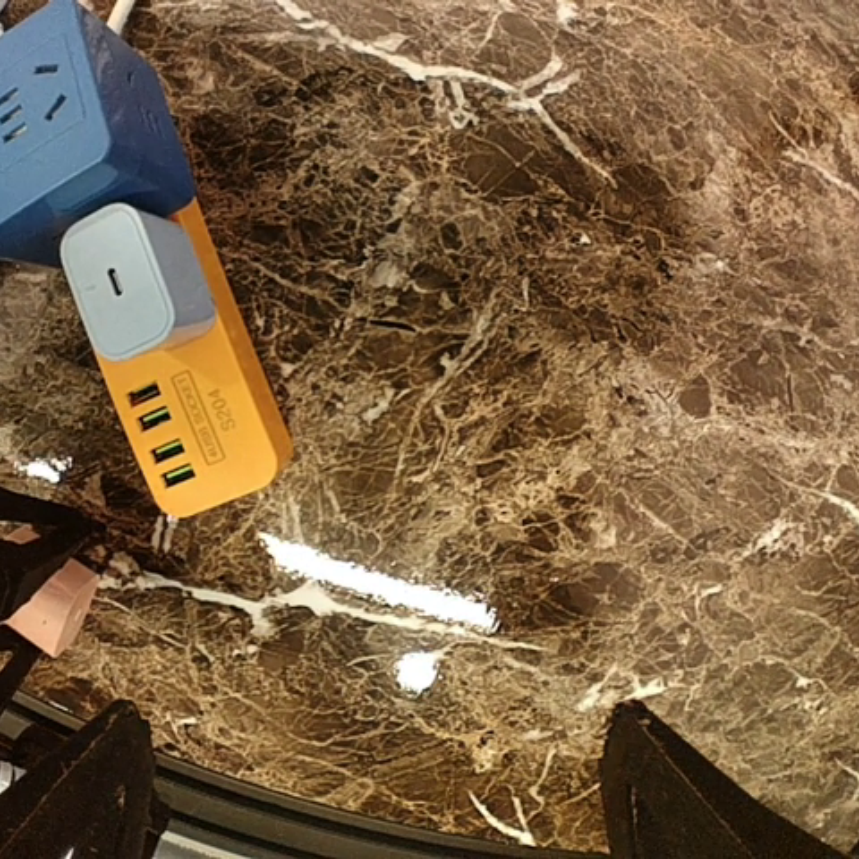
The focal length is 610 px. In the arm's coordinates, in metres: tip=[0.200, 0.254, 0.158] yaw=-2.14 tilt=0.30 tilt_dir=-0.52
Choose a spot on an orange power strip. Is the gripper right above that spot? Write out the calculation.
Orange power strip: at (197, 407)
Where the gripper would land: (386, 508)
Error right in the picture ~ -0.064 m
Error up in the picture ~ 0.044 m
Picture right, in the arm's axes = (cos(yaw), sin(yaw)) = (cos(-2.14), sin(-2.14)) = (-0.539, -0.842)
Picture up, in the arm's axes = (-sin(yaw), cos(yaw)) = (0.842, -0.539)
Move = error right * picture right + error up * picture up = -0.064 * (-0.539, -0.842) + 0.044 * (0.842, -0.539) = (0.072, 0.030) m
New position = tip + move = (0.200, 0.254) + (0.072, 0.030) = (0.272, 0.284) m
Length of the move = sqrt(0.072**2 + 0.030**2) = 0.078 m
Lined up (within 0.02 m)? 0.078 >= 0.02, so no
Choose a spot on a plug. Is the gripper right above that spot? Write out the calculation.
Plug: at (136, 281)
Where the gripper would land: (386, 508)
Error right in the picture ~ -0.067 m
Error up in the picture ~ 0.083 m
Picture right, in the arm's axes = (cos(yaw), sin(yaw)) = (cos(-2.14), sin(-2.14)) = (-0.539, -0.842)
Picture up, in the arm's axes = (-sin(yaw), cos(yaw)) = (0.842, -0.539)
Move = error right * picture right + error up * picture up = -0.067 * (-0.539, -0.842) + 0.083 * (0.842, -0.539) = (0.106, 0.012) m
New position = tip + move = (0.200, 0.254) + (0.106, 0.012) = (0.306, 0.266) m
Length of the move = sqrt(0.106**2 + 0.012**2) = 0.107 m
Lined up (within 0.02 m)? 0.107 >= 0.02, so no
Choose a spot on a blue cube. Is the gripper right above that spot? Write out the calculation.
Blue cube: at (49, 126)
Where the gripper would land: (386, 508)
Error right in the picture ~ -0.086 m
Error up in the picture ~ 0.125 m
Picture right, in the arm's axes = (cos(yaw), sin(yaw)) = (cos(-2.14), sin(-2.14)) = (-0.539, -0.842)
Picture up, in the arm's axes = (-sin(yaw), cos(yaw)) = (0.842, -0.539)
Move = error right * picture right + error up * picture up = -0.086 * (-0.539, -0.842) + 0.125 * (0.842, -0.539) = (0.152, 0.005) m
New position = tip + move = (0.200, 0.254) + (0.152, 0.005) = (0.352, 0.259) m
Length of the move = sqrt(0.152**2 + 0.005**2) = 0.152 m
Lined up (within 0.02 m)? 0.152 >= 0.02, so no
